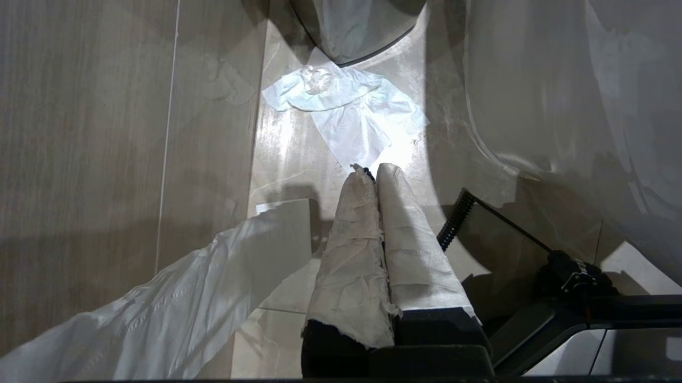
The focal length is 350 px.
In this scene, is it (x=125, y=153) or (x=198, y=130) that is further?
(x=198, y=130)

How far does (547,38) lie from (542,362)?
33.5 cm

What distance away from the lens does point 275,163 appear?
1.992 feet

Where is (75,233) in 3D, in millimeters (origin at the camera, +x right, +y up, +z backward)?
(-182, -26, -237)

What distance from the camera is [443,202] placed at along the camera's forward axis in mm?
612

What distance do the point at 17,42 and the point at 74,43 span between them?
0.121ft

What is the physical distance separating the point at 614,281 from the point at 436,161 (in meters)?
0.390

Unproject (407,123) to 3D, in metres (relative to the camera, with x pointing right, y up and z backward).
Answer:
(0.112, 0.123, -0.600)

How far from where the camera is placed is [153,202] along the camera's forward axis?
32.5 centimetres

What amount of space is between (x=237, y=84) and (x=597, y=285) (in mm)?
546

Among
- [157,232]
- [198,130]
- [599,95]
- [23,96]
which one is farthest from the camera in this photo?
[198,130]

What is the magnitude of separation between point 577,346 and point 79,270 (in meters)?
0.457

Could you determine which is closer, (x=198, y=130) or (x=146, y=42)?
(x=146, y=42)

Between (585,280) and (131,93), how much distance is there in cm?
53.7

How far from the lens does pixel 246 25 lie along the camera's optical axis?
50.1 centimetres

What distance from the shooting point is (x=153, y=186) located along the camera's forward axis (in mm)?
322

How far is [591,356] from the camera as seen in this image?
0.361 m

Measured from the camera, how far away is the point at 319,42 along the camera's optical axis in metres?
0.566

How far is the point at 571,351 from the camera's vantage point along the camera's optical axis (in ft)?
1.184

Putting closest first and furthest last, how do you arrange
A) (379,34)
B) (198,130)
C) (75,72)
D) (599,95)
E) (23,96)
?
(23,96) → (75,72) → (599,95) → (198,130) → (379,34)

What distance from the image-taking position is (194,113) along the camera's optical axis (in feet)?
1.252

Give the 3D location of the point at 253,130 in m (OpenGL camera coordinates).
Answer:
(-0.152, 0.112, -0.597)

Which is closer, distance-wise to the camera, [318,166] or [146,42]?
[146,42]
